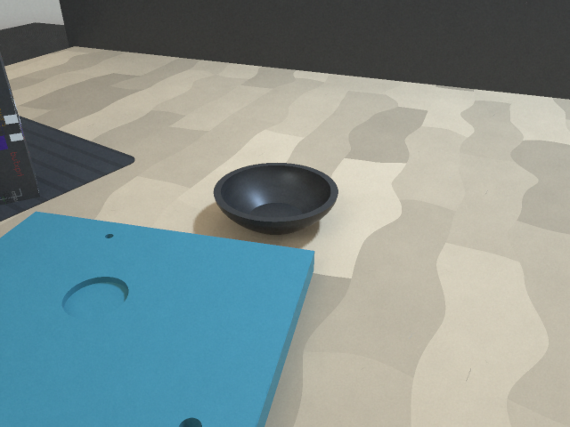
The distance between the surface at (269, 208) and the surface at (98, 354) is 16 cm.
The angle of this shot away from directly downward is 59 deg.
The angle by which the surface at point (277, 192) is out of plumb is 50 deg.
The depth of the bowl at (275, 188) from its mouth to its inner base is 2 cm.
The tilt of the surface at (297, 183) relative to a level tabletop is 50 deg.
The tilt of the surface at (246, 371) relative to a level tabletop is 0 deg.
